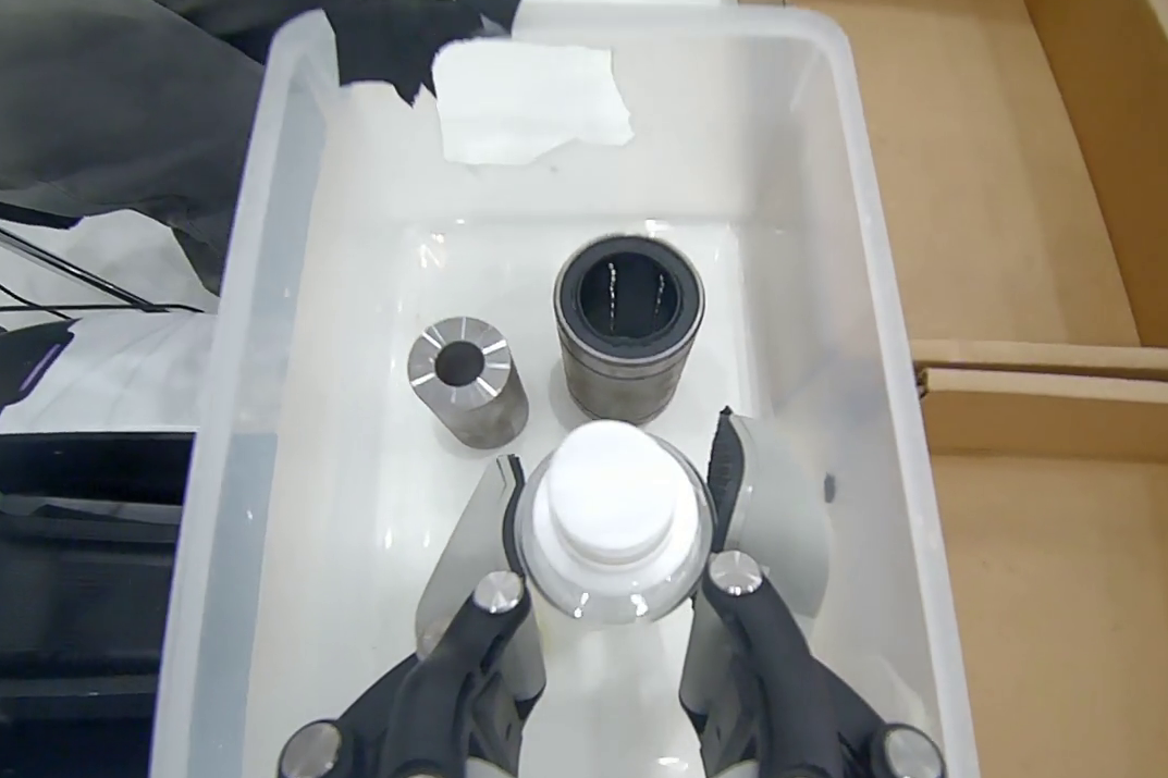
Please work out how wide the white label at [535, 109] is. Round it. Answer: 0.04 m
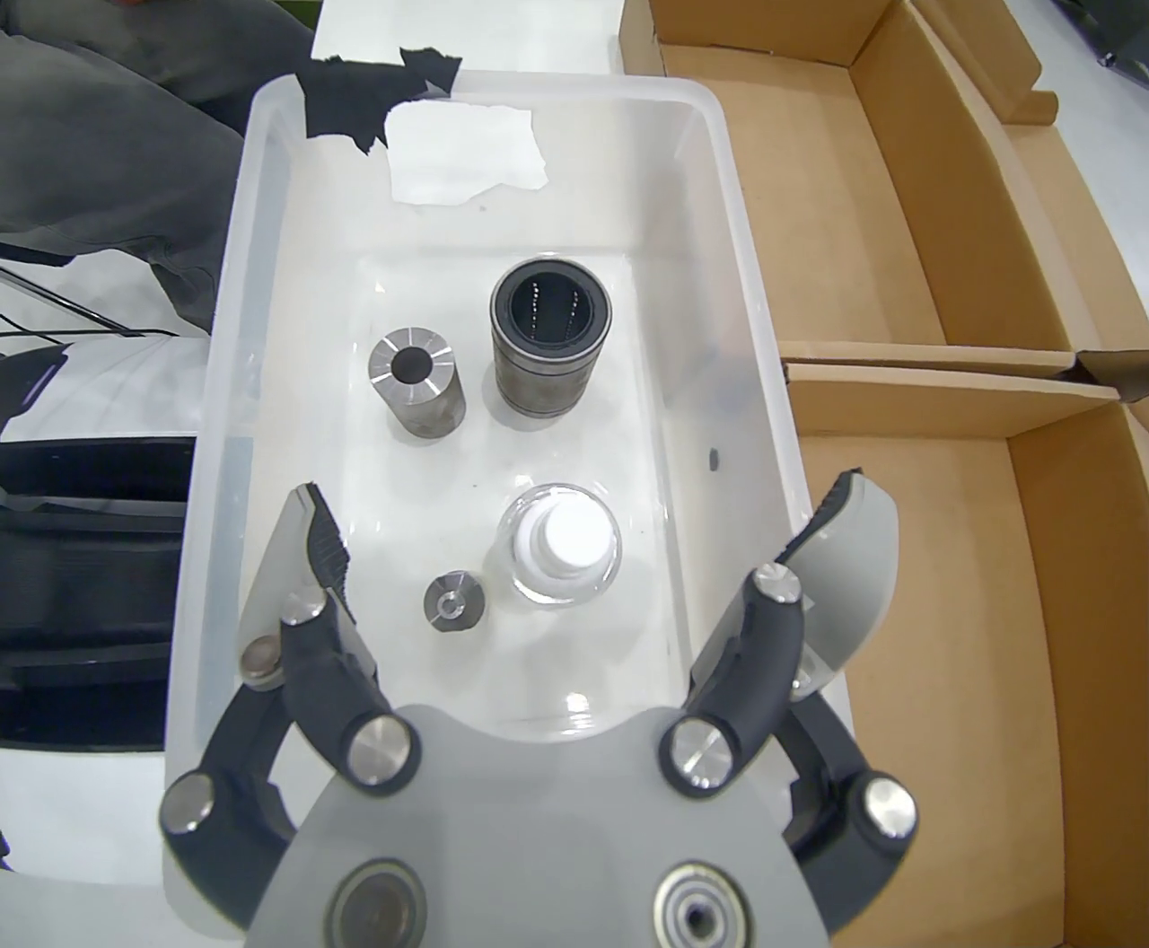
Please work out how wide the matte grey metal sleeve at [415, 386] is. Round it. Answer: 0.04 m
